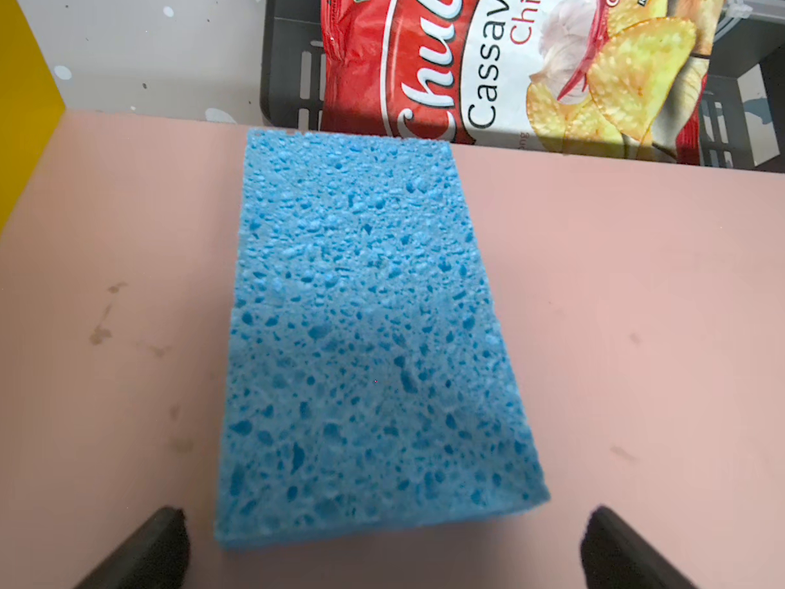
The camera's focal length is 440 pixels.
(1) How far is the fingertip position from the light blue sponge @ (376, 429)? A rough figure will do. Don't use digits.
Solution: twenty millimetres
